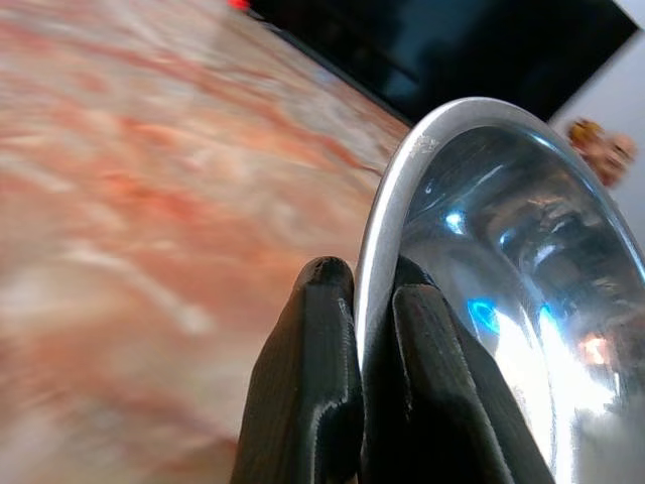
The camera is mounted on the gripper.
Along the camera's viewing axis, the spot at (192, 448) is 15 cm out.
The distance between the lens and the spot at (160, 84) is 36 cm.
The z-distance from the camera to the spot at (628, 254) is 15 cm.
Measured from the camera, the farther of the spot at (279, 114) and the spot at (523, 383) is the spot at (279, 114).
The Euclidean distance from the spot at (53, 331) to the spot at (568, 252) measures 20 cm.
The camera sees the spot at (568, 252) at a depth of 16 cm.
